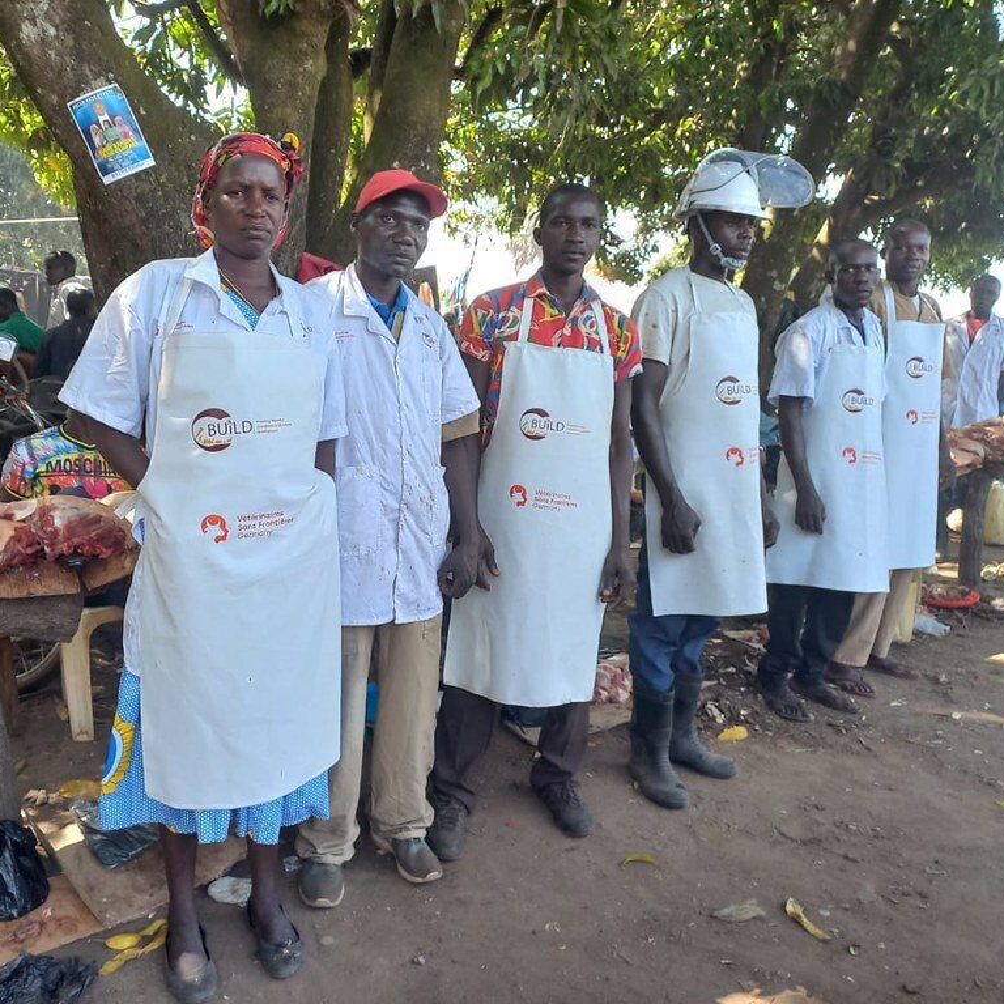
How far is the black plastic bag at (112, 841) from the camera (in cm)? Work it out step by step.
Endpoints: (72, 806), (155, 845)
Actual size: about 30.8 cm
Apparent size = sqrt((155 - 72)^2 + (845 - 806)^2) = 92 px
Focal length: about 880 px
Depth = focal length * actual size / apparent size = 880 * 30.8 / 92 = 294.6 cm
